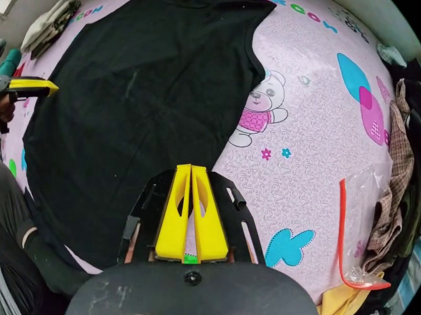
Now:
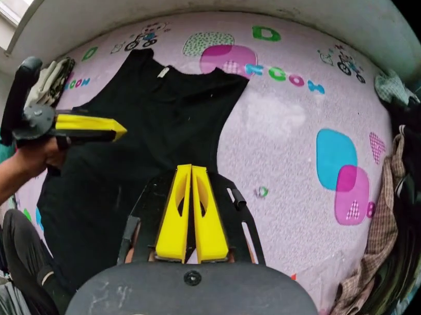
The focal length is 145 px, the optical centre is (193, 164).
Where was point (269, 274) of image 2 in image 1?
on the gripper
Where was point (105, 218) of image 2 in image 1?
[114, 114]
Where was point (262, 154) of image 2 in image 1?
[297, 52]
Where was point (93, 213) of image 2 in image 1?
[97, 113]
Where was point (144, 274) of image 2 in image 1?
on the gripper
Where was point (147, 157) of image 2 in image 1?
[181, 41]
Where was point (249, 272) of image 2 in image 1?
on the gripper
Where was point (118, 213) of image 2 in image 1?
[135, 102]
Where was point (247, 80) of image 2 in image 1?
[274, 5]
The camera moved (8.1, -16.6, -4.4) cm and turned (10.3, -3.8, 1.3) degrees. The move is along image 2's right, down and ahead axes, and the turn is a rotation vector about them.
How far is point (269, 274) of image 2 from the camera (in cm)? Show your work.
Same point in image 1: it moves with the camera, so can't triangulate
Estimated depth ≈ 4.2 cm
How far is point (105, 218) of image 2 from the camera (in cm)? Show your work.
Same point in image 1: (114, 114)
Lens distortion: too large to triangulate
Estimated depth ≈ 28.6 cm
